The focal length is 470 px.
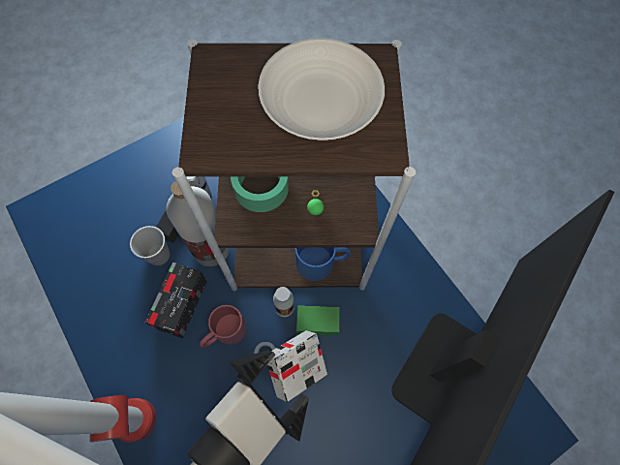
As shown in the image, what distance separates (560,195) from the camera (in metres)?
2.251

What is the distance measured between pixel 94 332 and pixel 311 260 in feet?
1.669

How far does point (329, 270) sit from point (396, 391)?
29.4cm

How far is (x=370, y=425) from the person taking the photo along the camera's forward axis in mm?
980

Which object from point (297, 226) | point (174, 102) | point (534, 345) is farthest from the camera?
point (174, 102)

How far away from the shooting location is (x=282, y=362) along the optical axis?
2.159 ft

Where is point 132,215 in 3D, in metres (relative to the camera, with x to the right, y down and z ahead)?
(-0.435, -0.041, 1.156)

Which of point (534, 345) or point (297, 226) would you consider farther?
point (297, 226)

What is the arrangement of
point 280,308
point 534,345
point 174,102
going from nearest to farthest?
point 534,345 < point 280,308 < point 174,102

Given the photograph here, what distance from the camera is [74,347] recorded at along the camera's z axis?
3.390 ft

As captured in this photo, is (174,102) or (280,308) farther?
(174,102)

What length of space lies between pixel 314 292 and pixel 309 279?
32 millimetres

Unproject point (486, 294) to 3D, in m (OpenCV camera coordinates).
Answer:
(0.770, 0.272, 2.058)

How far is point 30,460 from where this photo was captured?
18.80 inches

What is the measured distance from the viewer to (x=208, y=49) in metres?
0.675

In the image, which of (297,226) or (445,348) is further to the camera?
(445,348)

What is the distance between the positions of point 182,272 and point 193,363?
199mm

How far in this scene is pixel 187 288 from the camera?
39.78 inches

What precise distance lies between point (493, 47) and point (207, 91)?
2.406 m

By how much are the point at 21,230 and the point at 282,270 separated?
638 millimetres

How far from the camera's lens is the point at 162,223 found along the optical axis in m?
1.099

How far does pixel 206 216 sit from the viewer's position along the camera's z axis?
0.900 metres

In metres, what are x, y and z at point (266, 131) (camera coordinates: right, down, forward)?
(-0.057, -0.134, 0.623)
